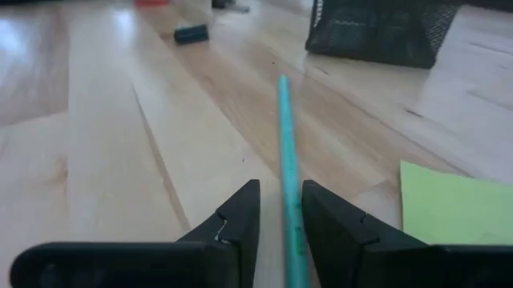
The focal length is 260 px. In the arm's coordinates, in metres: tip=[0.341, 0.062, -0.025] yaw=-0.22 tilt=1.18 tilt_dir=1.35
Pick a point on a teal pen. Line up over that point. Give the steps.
Teal pen: pixel (294, 245)
Where the gripper would land: (282, 196)
Error right in the picture ≈ 0.003 m
Error up in the picture ≈ -0.023 m
Picture right, in the arm's axes = (cos(yaw), sin(yaw)) = (cos(-0.22), sin(-0.22)) = (0.976, -0.218)
Picture up, in the arm's axes = (-sin(yaw), cos(yaw)) = (0.218, 0.976)
Move = error right * picture right + error up * picture up = 0.003 * (0.976, -0.218) + (-0.023) * (0.218, 0.976) = (-0.002, -0.023) m
Target = tip + move = (0.341, 0.062) + (-0.002, -0.023) = (0.339, 0.039) m
Length of the move = sqrt((-0.002)^2 + (-0.023)^2) = 0.023 m
Already lined up (within 0.02 m)? 0.023 >= 0.02, so no
